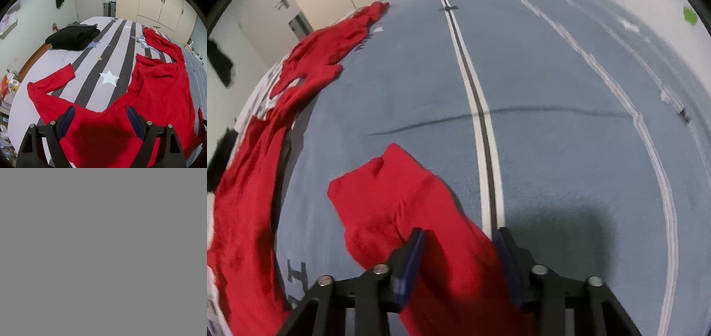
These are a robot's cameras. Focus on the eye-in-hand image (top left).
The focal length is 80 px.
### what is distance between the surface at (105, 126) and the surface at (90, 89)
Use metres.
0.120

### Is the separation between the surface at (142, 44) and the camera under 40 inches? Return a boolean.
True

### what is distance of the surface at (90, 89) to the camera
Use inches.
9.8

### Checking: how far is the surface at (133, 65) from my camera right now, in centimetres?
29.7

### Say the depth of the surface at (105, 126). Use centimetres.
18.8

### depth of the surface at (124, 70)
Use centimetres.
28.2

